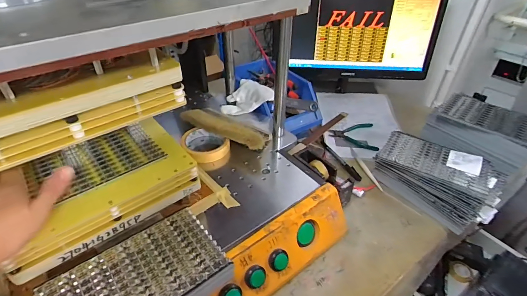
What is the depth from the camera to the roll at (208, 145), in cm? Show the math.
Edge pixels: (181, 145), (229, 145)
Real span across the line of sight ≈ 9.7 cm
Span in the image = 229 - 181 = 48 px
Focal length ≈ 300 px
Depth = focal length · real span / span in the image = 300 · 9.7 / 48 = 60.6 cm
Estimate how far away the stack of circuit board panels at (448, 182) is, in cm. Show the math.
Edge pixels: (387, 139), (495, 213)
Real span across the line of sight ≈ 26.4 cm
Span in the image = √((495 - 387)² + (213 - 139)²) = 131 px
Depth = focal length · real span / span in the image = 300 · 26.4 / 131 = 60.5 cm
